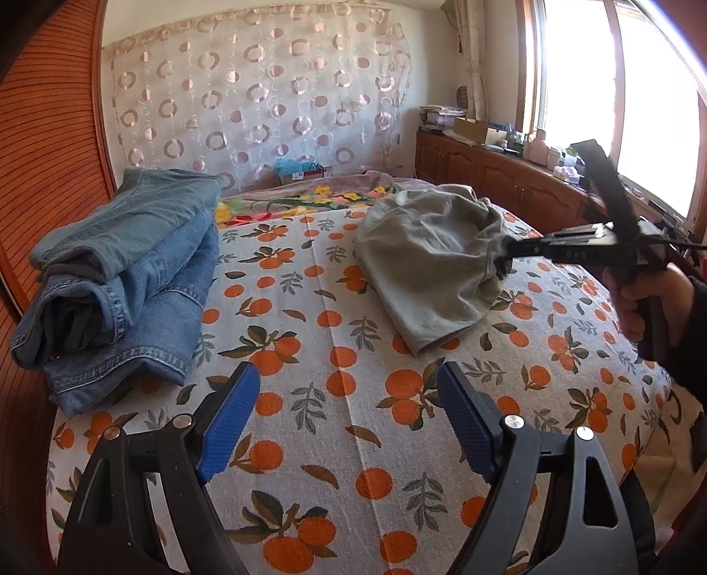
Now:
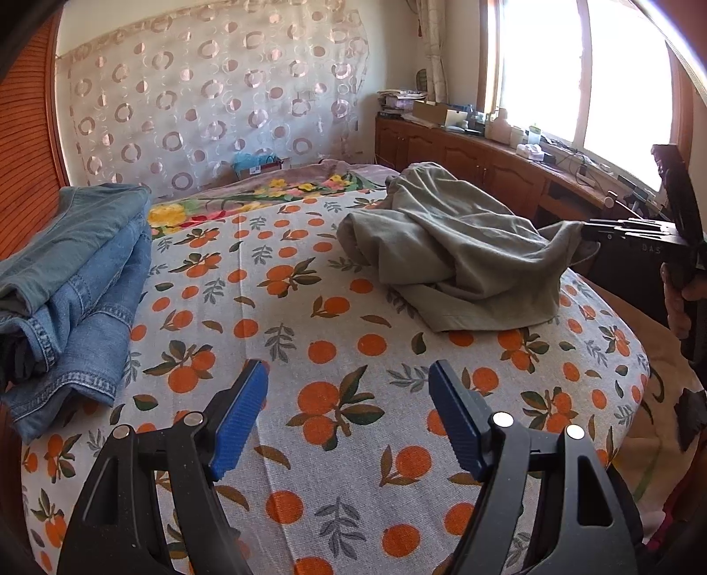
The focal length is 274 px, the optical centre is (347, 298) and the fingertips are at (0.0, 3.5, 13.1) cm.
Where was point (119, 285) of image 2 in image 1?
[192, 268]
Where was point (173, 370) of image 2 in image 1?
[254, 353]
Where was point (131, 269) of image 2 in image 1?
[202, 254]
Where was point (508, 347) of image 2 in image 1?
[556, 350]
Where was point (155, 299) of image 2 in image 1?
[227, 286]
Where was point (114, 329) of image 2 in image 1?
[189, 309]
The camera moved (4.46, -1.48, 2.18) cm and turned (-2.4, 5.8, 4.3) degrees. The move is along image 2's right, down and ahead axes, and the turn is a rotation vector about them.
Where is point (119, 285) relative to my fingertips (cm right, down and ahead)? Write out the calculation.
In image 1: (192, 268)
Lens distortion: too large to triangulate
Depth ~ 19.9 cm
Right of the camera ~ -22.3 cm
Down from the camera ~ -1.3 cm
From the fingertips = (right, down, depth) - fingertips = (-22.3, -1.3, 19.9) - (0.0, 3.5, 13.1) = (-22.3, -4.8, 6.8) cm
Between the fingers? no
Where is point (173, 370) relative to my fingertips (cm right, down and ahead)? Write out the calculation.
In image 1: (254, 353)
Lens distortion: too large to triangulate
Depth ~ 17.7 cm
Right of the camera ~ -13.5 cm
Down from the camera ~ 5.6 cm
From the fingertips = (right, down, depth) - fingertips = (-13.5, 5.6, 17.7) - (0.0, 3.5, 13.1) = (-13.5, 2.1, 4.6) cm
Between the fingers? no
